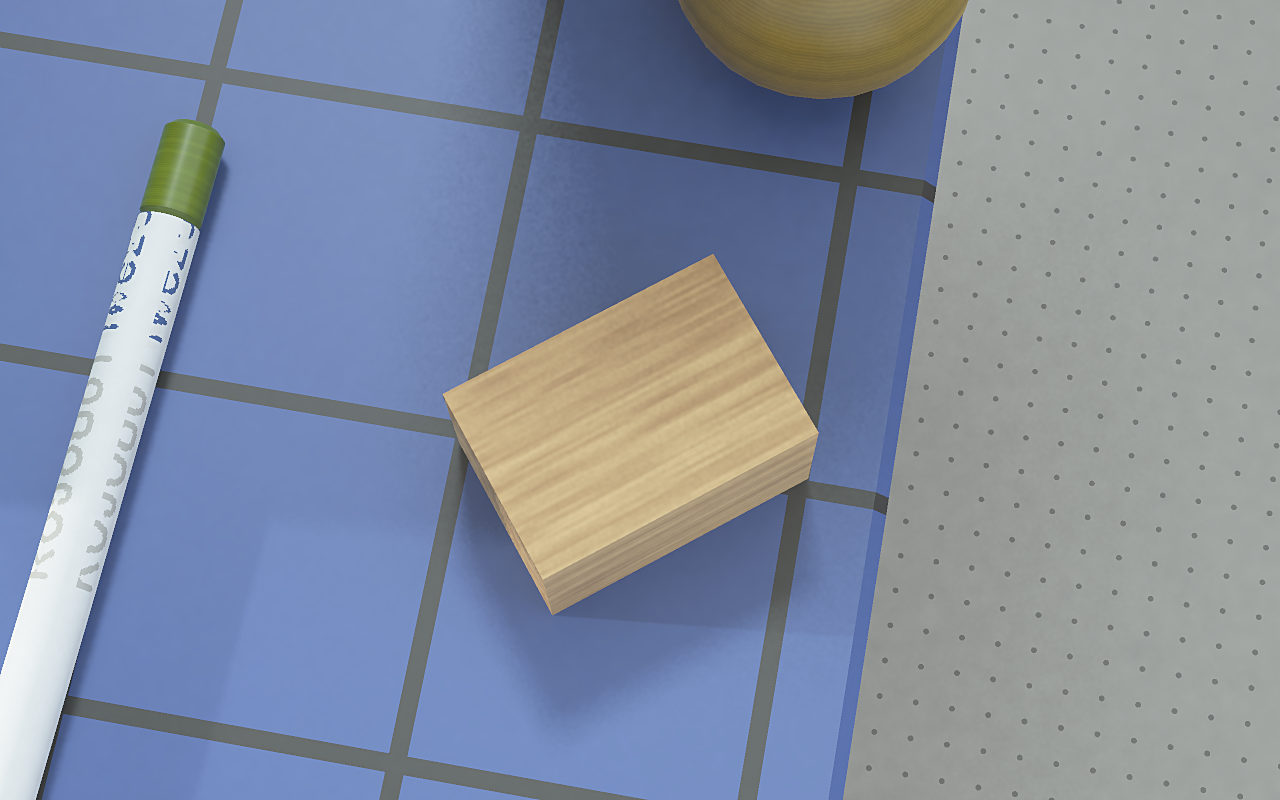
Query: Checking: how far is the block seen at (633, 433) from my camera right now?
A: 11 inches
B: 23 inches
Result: A
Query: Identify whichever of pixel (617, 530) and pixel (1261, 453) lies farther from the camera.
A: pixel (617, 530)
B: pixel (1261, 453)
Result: B
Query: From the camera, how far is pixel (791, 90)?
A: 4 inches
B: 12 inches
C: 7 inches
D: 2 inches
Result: B
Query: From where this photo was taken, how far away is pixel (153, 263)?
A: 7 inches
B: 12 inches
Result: B
